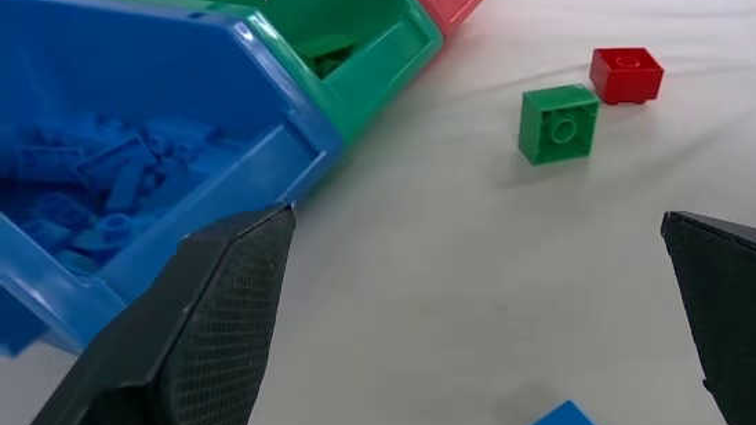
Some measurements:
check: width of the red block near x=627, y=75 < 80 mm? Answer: Yep
